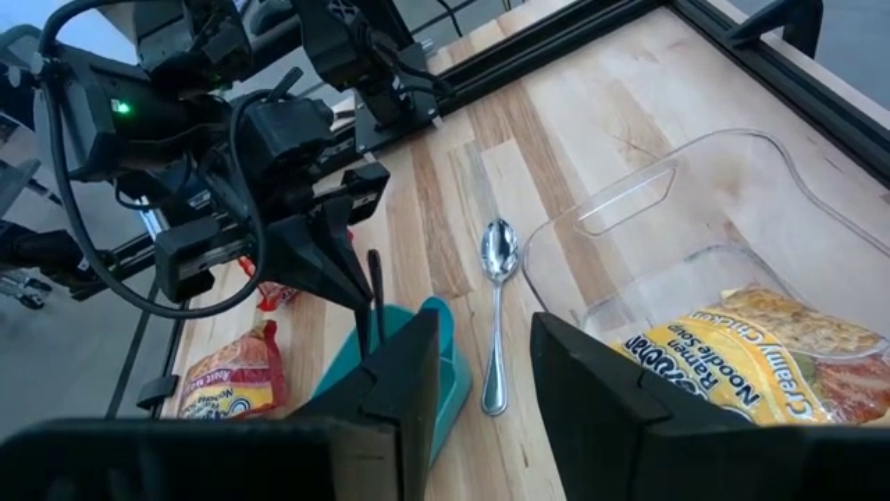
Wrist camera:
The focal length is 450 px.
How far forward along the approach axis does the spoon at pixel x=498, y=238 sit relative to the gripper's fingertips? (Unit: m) 0.315 m
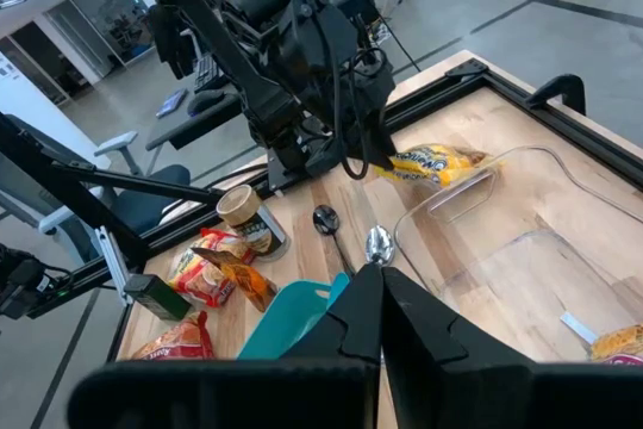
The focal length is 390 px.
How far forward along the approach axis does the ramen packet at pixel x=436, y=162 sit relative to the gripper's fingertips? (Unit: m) 0.372 m
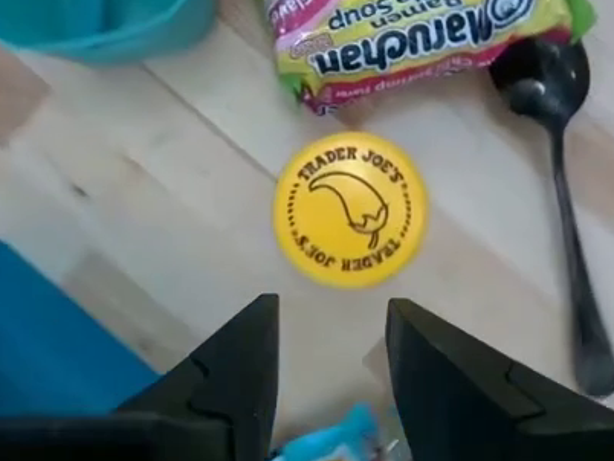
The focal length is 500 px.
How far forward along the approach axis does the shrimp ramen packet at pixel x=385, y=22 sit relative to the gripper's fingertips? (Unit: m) 0.129 m
